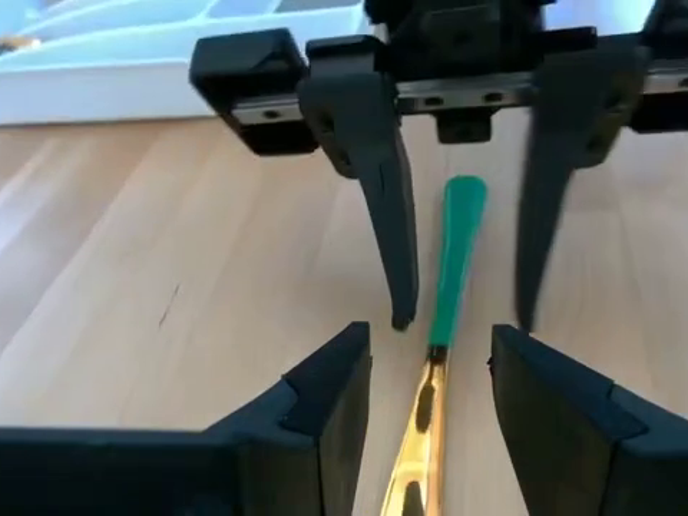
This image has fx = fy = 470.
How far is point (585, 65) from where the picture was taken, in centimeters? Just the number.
12.7
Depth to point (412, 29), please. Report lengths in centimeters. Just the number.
15.1
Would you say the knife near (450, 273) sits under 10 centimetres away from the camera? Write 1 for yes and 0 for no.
0
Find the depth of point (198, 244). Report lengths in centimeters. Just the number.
25.4
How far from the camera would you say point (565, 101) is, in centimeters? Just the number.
13.3
